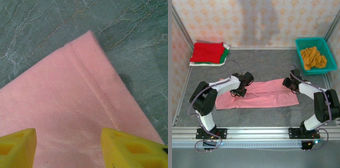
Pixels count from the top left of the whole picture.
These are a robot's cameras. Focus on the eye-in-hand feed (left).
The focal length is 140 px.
**Need the left-right offset of the pink t-shirt at pixel [59, 98] wrt the fingertips.**
Looks like 0.7 centimeters to the left.

**How deep is the pink t-shirt at pixel [59, 98] relative to the fingertips, in the gripper's pointing direction?**
About 3.0 centimeters.

